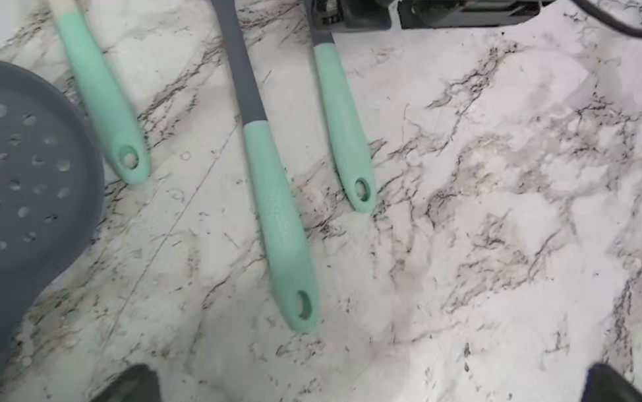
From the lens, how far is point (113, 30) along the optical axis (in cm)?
27.9

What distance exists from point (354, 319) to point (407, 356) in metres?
0.032

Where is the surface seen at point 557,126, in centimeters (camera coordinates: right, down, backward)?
(16.6, -4.9, -29.2)

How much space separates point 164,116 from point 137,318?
0.340ft

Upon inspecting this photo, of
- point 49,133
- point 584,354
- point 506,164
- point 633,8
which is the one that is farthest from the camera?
point 633,8

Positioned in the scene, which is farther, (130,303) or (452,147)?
(452,147)

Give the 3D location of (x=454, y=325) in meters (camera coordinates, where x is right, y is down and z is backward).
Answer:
(0.072, 0.061, -0.242)

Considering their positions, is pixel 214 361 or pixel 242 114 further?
pixel 242 114

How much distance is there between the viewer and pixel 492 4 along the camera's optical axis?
16.3cm

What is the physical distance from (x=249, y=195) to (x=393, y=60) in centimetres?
13.3

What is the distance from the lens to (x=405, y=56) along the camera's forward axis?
29.8 cm

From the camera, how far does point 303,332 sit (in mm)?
230

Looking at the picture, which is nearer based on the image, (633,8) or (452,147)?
(452,147)

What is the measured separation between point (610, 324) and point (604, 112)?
142mm

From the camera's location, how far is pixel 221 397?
22.1cm

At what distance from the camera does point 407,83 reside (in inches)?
11.41

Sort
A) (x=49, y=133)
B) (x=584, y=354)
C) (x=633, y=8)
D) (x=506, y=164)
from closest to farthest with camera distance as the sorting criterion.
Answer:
(x=49, y=133) → (x=584, y=354) → (x=506, y=164) → (x=633, y=8)

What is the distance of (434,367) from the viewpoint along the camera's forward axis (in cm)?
23.4

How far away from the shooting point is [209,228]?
9.64 inches

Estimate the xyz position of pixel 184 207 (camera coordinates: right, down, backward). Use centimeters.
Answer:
(-7.1, 0.2, -24.7)

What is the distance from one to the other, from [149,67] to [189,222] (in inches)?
3.87

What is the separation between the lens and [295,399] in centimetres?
22.4

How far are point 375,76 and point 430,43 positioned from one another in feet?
0.172
